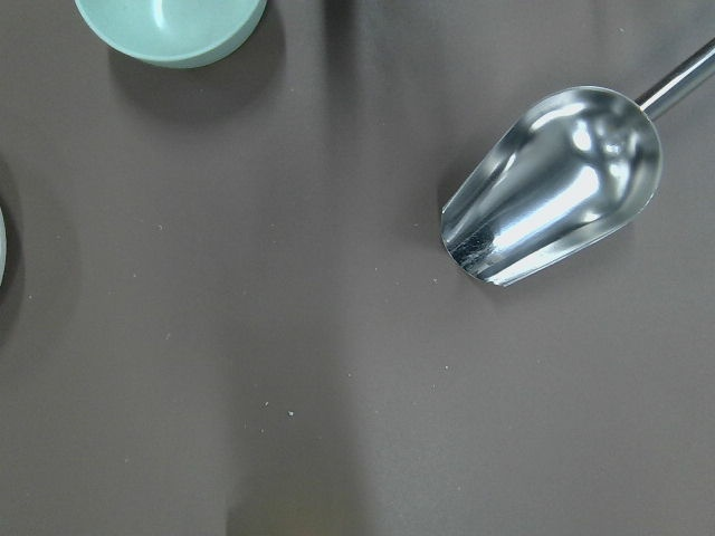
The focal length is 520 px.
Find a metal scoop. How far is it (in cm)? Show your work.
Location: (572, 173)
Edge pixels: (555, 94), (621, 226)
Size in pixels = √((621 − 555)² + (226 − 94)²) = 148 px
Real size ≈ 9.7 cm
Distance from the camera = focal length × real size ÷ size in pixels = 520 × 9.7 ÷ 148 = 34.1 cm
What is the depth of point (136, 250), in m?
0.389
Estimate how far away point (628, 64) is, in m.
0.373
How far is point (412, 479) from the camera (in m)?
0.376
